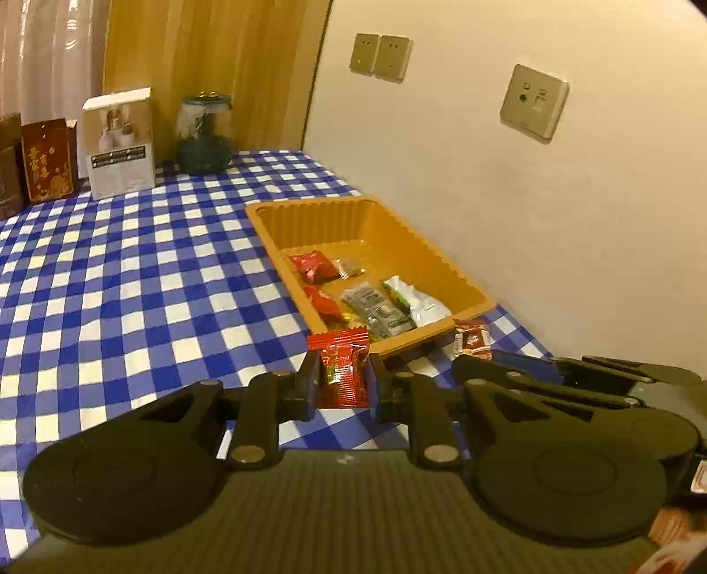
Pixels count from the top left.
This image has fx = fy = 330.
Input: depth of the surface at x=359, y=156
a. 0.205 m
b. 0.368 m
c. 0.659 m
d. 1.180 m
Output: c
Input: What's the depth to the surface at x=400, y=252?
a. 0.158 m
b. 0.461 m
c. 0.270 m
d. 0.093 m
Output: b
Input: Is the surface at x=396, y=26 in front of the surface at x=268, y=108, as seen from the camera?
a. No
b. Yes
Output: b
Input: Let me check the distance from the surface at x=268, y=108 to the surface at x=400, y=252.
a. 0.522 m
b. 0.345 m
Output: a
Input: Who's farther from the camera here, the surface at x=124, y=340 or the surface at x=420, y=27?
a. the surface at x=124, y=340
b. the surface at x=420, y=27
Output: b
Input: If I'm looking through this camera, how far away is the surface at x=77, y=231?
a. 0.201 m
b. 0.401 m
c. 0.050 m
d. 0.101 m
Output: b
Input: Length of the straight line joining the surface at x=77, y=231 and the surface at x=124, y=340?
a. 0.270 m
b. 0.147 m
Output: a
